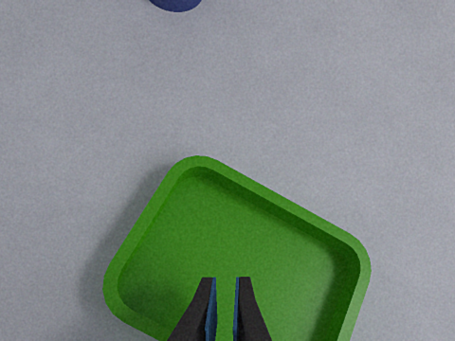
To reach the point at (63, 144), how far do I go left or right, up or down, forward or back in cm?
left 8.8, then up 5.3, then forward 6.3
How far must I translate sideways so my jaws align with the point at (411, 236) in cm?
right 10.8
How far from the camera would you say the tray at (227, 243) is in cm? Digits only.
22.1
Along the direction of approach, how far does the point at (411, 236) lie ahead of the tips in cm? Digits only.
7.5
